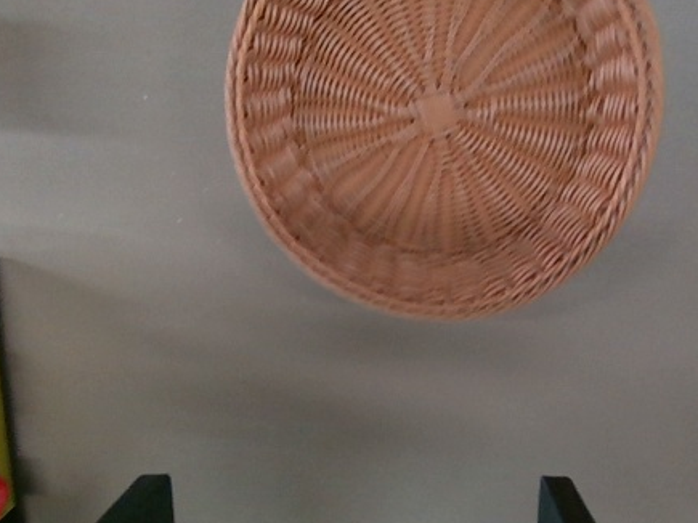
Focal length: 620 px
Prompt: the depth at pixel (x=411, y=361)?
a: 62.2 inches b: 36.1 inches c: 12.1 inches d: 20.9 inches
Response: d

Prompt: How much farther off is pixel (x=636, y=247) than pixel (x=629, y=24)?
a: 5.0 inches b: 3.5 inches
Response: b

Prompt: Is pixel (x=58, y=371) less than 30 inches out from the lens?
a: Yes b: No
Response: a

